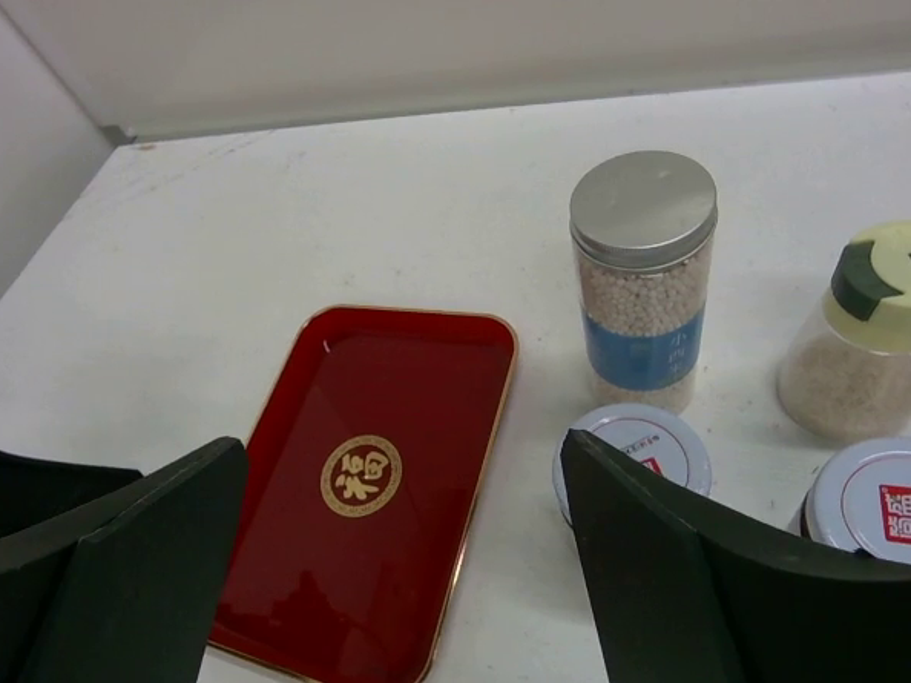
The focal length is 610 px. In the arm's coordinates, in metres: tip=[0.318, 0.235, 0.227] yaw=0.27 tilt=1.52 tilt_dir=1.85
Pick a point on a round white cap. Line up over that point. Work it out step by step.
Round white cap: pixel (654, 436)
Where the gripper would land: (540, 637)
Error right in the image ≈ 0.070 m
Error up in the image ≈ 0.050 m
Image right, in the arm's axes = (cos(yaw), sin(yaw)) = (cos(0.27), sin(0.27)) = (0.964, 0.267)
Image up, in the arm's axes = (-sin(yaw), cos(yaw)) = (-0.267, 0.964)
Move = error right × image right + error up × image up = 0.070 × (0.964, 0.267) + 0.050 × (-0.267, 0.964) = (0.054, 0.067) m
Goal = tip + move = (0.318, 0.235) + (0.054, 0.067) = (0.372, 0.302) m
Distance to move = √(0.054² + 0.067²) = 0.086 m
Lined up already (within 0.02 m)? 0.086 ≥ 0.02, so no
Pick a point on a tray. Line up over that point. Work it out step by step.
Tray: pixel (370, 444)
Where the gripper would land: (540, 637)
Error right in the image ≈ -0.094 m
Error up in the image ≈ 0.126 m
Image right, in the arm's axes = (cos(yaw), sin(yaw)) = (cos(0.27), sin(0.27)) = (0.964, 0.267)
Image up, in the arm's axes = (-sin(yaw), cos(yaw)) = (-0.267, 0.964)
Move = error right × image right + error up × image up = -0.094 × (0.964, 0.267) + 0.126 × (-0.267, 0.964) = (-0.124, 0.096) m
Goal = tip + move = (0.318, 0.235) + (-0.124, 0.096) = (0.194, 0.331) m
Distance to move = √((-0.124)² + 0.096²) = 0.157 m
Lined up already (within 0.02 m)? 0.157 ≥ 0.02, so no
